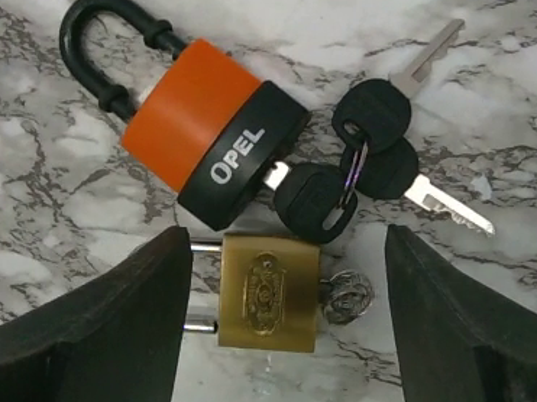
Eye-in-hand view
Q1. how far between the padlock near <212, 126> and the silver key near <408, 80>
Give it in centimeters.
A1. approximately 6.4 centimeters

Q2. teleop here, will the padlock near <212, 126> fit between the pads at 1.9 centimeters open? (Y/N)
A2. N

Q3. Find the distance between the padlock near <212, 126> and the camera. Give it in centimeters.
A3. approximately 16.5 centimeters

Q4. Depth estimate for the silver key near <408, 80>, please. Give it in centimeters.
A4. approximately 18.2 centimeters

